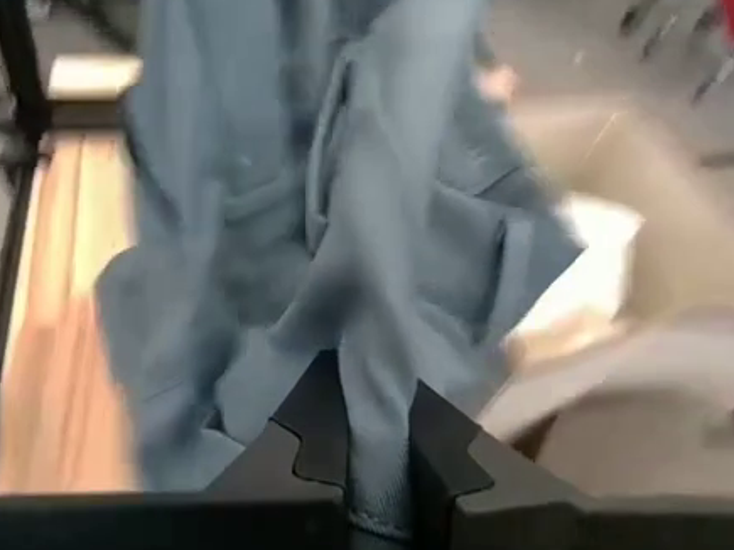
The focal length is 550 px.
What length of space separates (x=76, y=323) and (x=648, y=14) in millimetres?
3741

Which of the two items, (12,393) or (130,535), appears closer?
(130,535)

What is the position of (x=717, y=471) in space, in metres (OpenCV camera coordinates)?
(0.233, 0.132, 0.388)

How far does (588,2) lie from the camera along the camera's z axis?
11.380ft

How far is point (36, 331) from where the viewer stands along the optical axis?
0.494 m

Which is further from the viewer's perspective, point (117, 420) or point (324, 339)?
point (117, 420)

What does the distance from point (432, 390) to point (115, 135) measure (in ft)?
2.437

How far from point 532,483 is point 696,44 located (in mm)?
3782

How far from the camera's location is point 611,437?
424 millimetres

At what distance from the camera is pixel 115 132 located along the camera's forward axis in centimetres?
71.1

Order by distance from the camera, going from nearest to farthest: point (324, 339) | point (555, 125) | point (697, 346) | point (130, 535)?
point (130, 535), point (324, 339), point (697, 346), point (555, 125)

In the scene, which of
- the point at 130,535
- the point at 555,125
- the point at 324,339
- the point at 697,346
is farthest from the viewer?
the point at 555,125

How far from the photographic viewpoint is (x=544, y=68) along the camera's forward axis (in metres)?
2.786

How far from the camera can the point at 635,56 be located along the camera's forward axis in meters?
3.074

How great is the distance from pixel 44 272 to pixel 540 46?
9.638 feet

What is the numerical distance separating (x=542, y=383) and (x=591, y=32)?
3.342 meters

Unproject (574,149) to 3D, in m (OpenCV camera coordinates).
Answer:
(0.214, -0.131, 0.598)

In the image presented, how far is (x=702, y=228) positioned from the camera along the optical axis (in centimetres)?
51.1

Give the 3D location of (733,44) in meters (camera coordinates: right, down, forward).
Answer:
(1.743, -1.105, 2.832)

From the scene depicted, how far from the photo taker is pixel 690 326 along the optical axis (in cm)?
38.6

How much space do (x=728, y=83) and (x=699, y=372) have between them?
325.2cm

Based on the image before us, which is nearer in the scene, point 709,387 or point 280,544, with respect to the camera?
point 280,544

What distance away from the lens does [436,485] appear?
6.3cm
